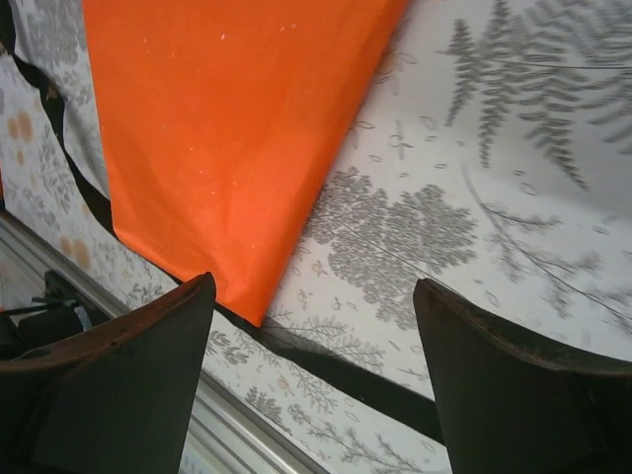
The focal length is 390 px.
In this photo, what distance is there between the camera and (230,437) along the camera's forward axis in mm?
373

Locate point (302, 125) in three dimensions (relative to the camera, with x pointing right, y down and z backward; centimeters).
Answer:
(-0.8, -5.9, -20.8)

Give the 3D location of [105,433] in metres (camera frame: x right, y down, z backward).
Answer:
(-0.041, 0.038, -0.074)

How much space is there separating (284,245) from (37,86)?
0.398 meters

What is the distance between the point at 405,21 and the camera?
19.8 centimetres

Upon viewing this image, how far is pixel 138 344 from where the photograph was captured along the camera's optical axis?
0.286 ft

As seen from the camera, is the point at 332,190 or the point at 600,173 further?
the point at 332,190

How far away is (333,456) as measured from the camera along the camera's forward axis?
0.297m

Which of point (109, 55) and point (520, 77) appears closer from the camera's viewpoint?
point (520, 77)

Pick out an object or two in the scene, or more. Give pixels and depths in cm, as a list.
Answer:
- paper (227, 138): 23.5 cm
- ribbon (365, 380): 26.3 cm

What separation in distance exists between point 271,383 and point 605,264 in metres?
0.250

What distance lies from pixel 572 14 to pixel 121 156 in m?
0.258

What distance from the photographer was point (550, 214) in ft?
0.590

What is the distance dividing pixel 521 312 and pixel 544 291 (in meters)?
0.016

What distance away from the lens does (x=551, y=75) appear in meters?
0.168

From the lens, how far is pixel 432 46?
0.193 meters

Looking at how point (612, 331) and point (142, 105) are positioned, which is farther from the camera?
point (142, 105)

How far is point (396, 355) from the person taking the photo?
24.5 cm
